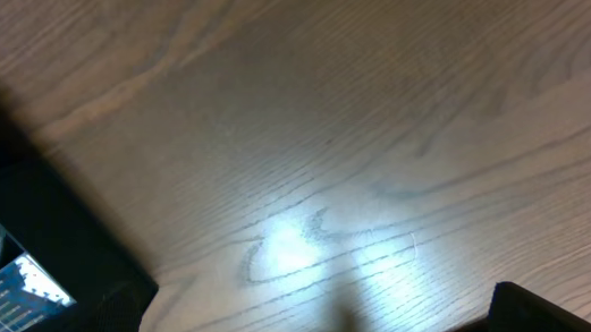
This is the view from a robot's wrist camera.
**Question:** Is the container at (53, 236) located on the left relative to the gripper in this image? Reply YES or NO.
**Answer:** YES

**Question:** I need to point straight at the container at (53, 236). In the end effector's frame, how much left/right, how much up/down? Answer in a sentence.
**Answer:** Aligning the claw with the container at (53, 236) in gripper coordinates takes 22.9 cm to the left and 11.0 cm down.

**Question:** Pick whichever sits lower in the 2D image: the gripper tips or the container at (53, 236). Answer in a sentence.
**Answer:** In the 2D image, the gripper tips appear lower than the container at (53, 236).

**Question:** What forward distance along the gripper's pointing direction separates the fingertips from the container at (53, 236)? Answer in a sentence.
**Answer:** Depth-wise, along the approach, the container at (53, 236) lies in front of the fingers by 19.9 cm.

